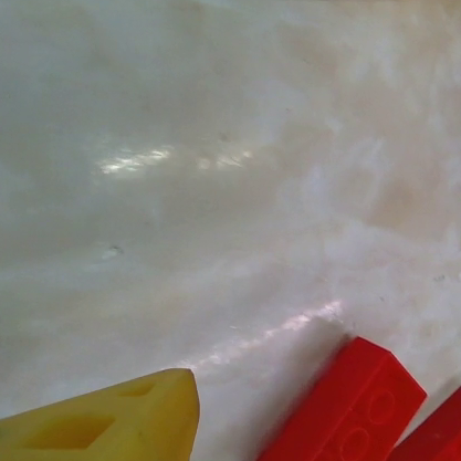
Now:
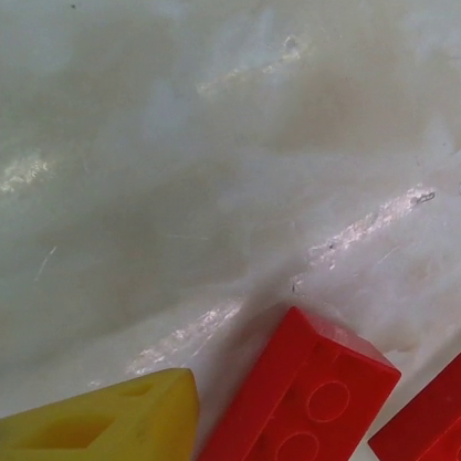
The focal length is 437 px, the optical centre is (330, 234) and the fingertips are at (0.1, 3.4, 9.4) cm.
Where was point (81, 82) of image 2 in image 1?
[277, 154]
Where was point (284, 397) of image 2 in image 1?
[358, 396]
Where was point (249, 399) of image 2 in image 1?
[320, 401]
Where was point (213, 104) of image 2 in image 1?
[341, 186]
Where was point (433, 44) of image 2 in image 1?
[458, 180]
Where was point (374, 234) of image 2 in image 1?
[407, 297]
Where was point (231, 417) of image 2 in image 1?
[299, 417]
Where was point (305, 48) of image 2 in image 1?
[394, 165]
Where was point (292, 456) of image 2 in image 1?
[350, 449]
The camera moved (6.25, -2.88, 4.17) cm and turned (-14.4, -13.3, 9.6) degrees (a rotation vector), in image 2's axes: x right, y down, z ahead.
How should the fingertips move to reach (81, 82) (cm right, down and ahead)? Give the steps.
In image 1: (277, 154)
Lens distortion: small
Without the rotation = (277, 154) rotated by (14.4, 13.3, -9.6) degrees = (355, 35)
Disparity in x = 355 - 81 = 274 px
Pixels from centre = 355 - 330 = 25 px
Depth = (focal length · move right - pixels from centre · move ahead) / disparity = (437 · 6.25 - 25 · 4.17) / 274 = (2731.25 - 104.25) / 274 = 2627 / 274 = 9.6 cm
Right of the camera = (x - centre x) · depth / focal length = (81 - 330) · 9.6 / 437 = -5.5 cm
Down from the camera = (y - centre y) · depth / focal length = (82 - 234) · 9.6 / 437 = -3.3 cm
From the fingertips = (right, down, depth) - fingertips = (-5.5, -3.3, 9.6) - (0.1, 3.4, 9.4) = (-5.6, -6.7, 0.2) cm
Between the fingers? no
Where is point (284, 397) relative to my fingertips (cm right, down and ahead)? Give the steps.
In image 1: (358, 396)
Lens distortion: small
Without the rotation = (358, 396) rotated by (14.4, 13.3, -9.6) degrees = (476, 269)
Disparity in x = 476 - 284 = 192 px
Pixels from centre = 476 - 330 = 146 px
Depth = (focal length · move right - pixels from centre · move ahead) / disparity = (437 · 6.25 - 146 · 4.17) / 192 = (2731.25 - 608.82) / 192 = 2122.43 / 192 = 11.1 cm
Right of the camera = (x - centre x) · depth / focal length = (284 - 330) · 11.1 / 437 = -1.2 cm
Down from the camera = (y - centre y) · depth / focal length = (397 - 234) · 11.1 / 437 = 4.1 cm
From the fingertips = (right, down, depth) - fingertips = (-1.2, 4.1, 11.1) - (0.1, 3.4, 9.4) = (-1.3, 0.7, 1.7) cm
Between the fingers? maybe
